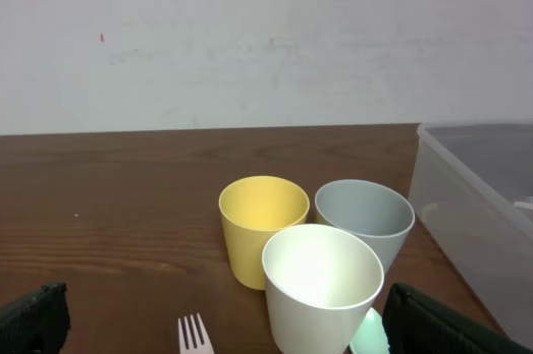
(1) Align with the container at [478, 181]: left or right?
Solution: Right
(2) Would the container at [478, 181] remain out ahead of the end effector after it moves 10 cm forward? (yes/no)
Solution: Yes
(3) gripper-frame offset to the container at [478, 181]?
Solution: Right by 20.5 cm; down by 4.0 cm; forward by 16.3 cm
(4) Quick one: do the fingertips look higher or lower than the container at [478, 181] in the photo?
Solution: Lower
